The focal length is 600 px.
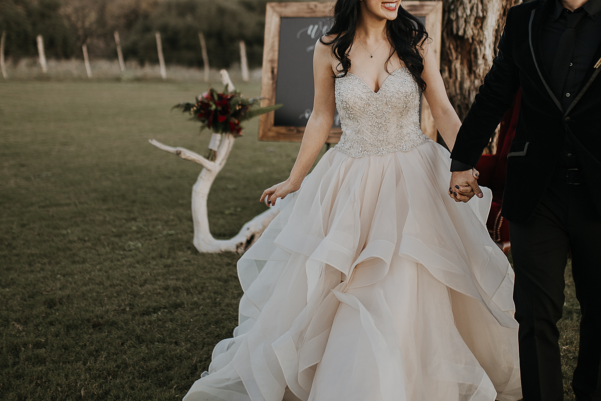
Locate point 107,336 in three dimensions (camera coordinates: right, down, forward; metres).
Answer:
(-1.17, 0.82, 3.92)

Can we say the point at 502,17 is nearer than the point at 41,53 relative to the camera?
Yes

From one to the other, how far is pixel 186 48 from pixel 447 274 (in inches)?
1866

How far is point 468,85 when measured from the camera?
4.87 metres

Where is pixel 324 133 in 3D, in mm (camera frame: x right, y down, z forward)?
(132, -359, 3195)

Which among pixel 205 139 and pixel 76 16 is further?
pixel 76 16

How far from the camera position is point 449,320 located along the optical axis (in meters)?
2.58

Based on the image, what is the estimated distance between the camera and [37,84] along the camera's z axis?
86.5 feet

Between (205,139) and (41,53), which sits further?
(41,53)

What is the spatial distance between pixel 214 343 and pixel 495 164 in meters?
1.99

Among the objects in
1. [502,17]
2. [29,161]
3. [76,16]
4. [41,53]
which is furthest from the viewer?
[76,16]

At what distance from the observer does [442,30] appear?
490cm

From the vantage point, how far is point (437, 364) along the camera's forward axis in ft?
8.22

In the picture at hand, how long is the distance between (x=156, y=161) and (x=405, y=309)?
8260 millimetres

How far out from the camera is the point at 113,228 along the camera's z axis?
6.32m

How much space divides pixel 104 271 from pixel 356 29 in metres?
3.14

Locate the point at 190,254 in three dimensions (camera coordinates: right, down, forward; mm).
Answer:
(-940, 460, 5421)

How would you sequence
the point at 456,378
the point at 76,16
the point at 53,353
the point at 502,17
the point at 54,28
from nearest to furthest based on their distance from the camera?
the point at 456,378 < the point at 53,353 < the point at 502,17 < the point at 54,28 < the point at 76,16

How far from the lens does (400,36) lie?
2990mm

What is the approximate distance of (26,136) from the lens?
12.8m

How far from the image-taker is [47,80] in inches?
1115

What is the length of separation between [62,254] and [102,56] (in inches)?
1981

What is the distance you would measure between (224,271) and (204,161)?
995 mm
